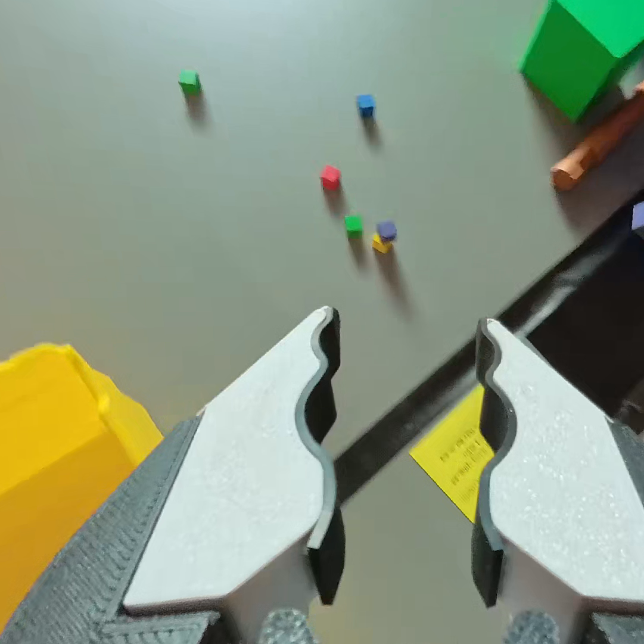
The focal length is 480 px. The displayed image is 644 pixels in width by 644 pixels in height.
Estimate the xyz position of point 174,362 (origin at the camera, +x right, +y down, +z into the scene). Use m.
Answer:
(-0.082, 0.027, 0.309)

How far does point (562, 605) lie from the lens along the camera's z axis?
0.183 ft

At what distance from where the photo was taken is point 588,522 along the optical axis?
0.209 ft

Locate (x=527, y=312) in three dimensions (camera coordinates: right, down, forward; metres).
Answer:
(0.143, -0.006, 0.310)

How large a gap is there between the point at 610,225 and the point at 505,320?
0.115m

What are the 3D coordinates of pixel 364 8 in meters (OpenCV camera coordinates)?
(0.038, -0.232, 0.385)

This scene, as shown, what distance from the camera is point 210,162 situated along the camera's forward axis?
0.348 meters

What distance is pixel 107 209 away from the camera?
34.0 centimetres

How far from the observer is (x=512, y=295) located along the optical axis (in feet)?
1.030

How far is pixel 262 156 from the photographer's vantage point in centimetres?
35.0

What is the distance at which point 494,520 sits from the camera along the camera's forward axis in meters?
0.067

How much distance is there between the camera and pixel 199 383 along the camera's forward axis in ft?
0.997

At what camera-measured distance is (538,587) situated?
0.059 m
